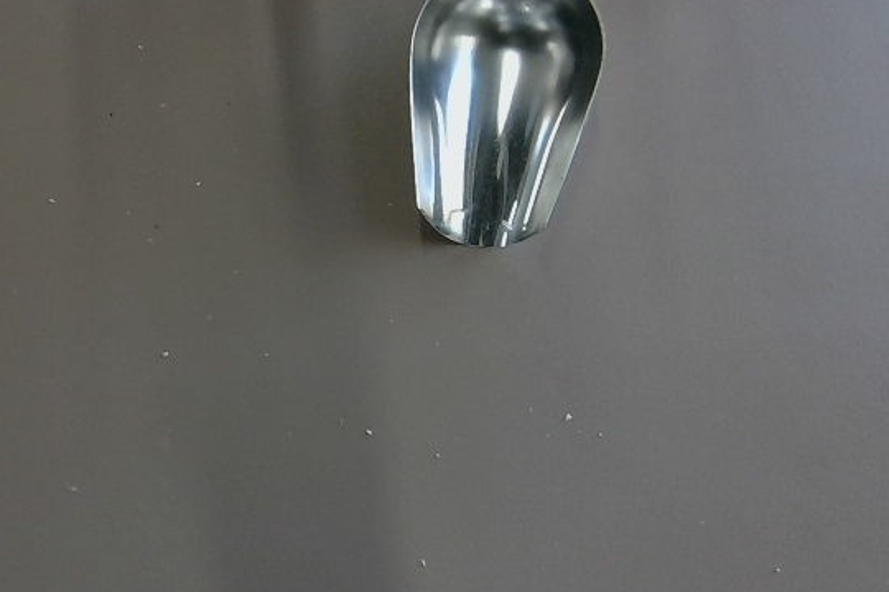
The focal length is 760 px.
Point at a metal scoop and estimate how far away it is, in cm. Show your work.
Pixel: (504, 122)
Endpoints: (412, 35), (601, 35)
Apparent span = 601 - 412 = 189 px
Physical span ~ 9.5 cm
Distance = focal length * physical span / apparent span = 760 * 9.5 / 189 = 38.2 cm
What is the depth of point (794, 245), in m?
0.398
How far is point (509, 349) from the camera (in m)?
0.401
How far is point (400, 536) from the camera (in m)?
0.389
